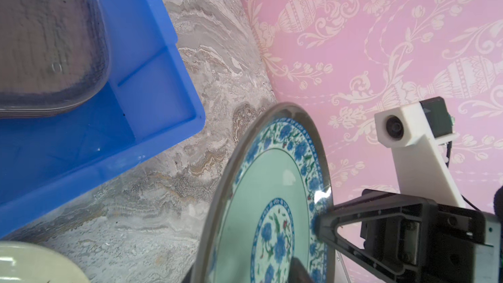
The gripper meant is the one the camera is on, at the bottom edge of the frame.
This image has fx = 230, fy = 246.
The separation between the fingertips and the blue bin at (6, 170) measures 8 inches.
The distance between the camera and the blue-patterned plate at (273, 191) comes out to 5 inches.
